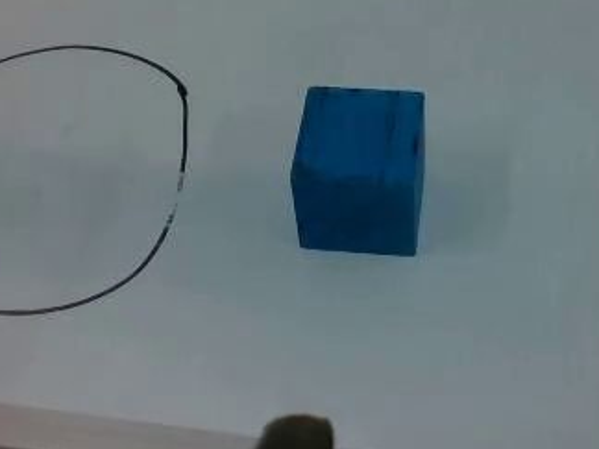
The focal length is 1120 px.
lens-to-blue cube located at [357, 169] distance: 42.9 centimetres
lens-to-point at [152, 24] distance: 56.9 centimetres
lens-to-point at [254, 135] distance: 51.6 centimetres
